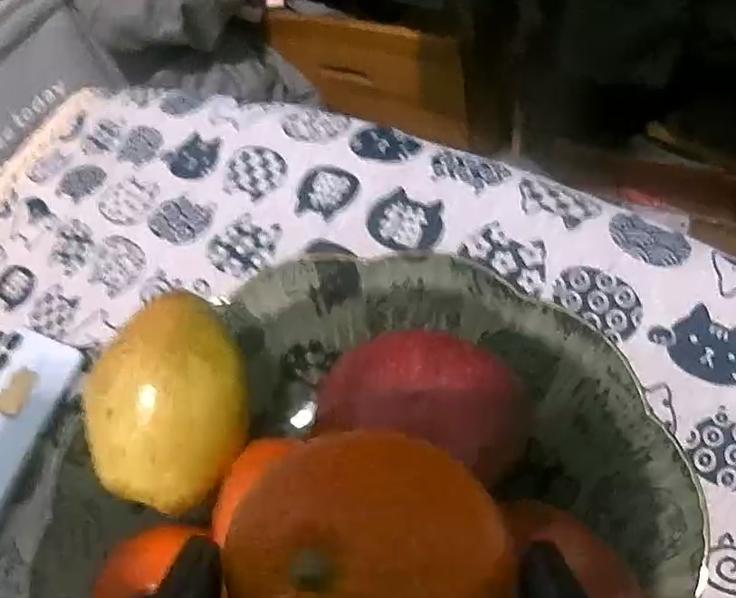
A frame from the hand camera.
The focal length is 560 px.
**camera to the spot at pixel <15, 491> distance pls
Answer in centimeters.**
about 24.3 cm

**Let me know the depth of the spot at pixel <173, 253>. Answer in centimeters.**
about 30.6 cm

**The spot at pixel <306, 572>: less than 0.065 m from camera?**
no

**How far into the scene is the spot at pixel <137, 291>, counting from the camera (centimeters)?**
about 30.0 cm

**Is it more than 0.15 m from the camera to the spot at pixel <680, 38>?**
yes

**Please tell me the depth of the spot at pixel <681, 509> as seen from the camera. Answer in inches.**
about 5.5 in

